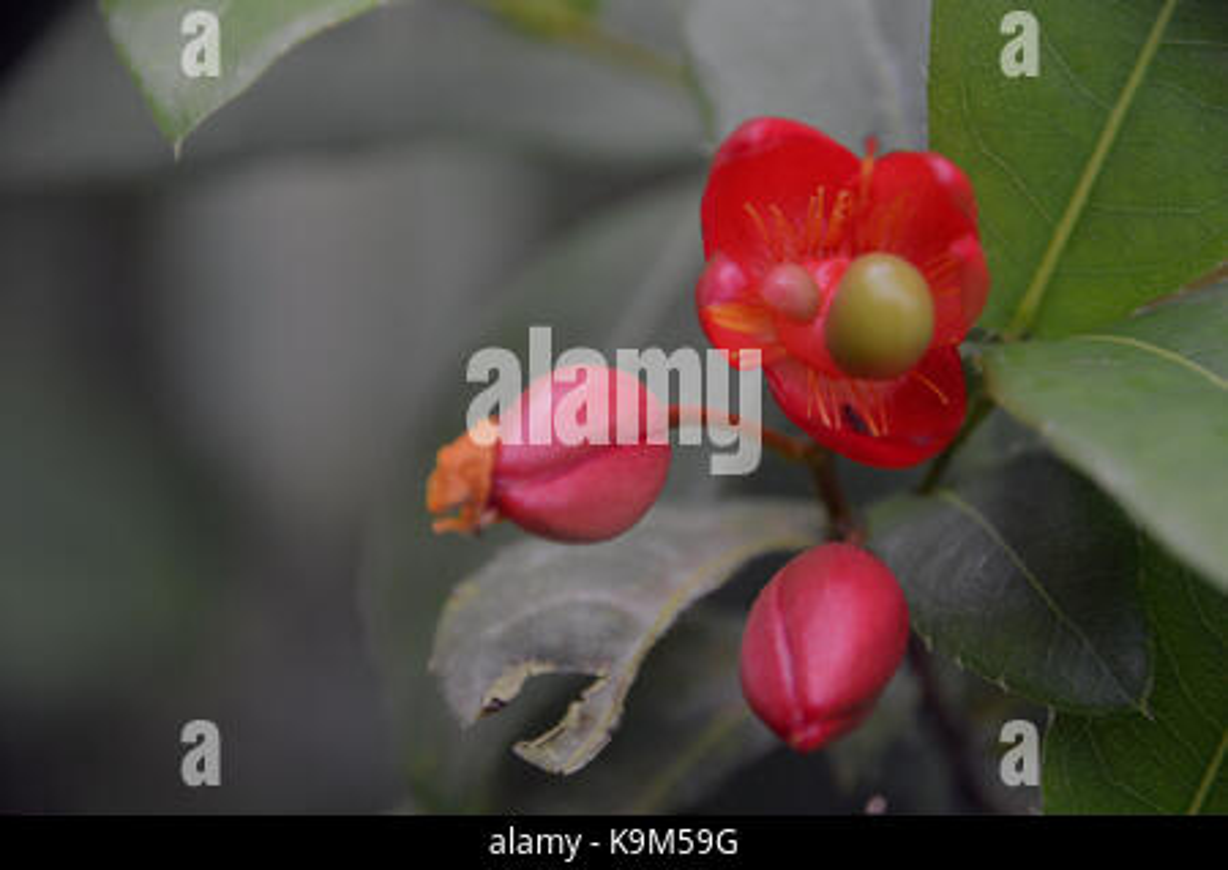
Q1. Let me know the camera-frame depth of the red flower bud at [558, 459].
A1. 5.6 in

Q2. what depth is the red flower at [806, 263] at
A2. 6.0 in

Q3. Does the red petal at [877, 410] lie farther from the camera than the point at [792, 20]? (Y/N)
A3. N

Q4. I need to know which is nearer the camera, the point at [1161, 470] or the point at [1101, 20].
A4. the point at [1161, 470]

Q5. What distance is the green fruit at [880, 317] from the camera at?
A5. 5.4 in

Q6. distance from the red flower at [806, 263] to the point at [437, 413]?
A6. 3.1 in

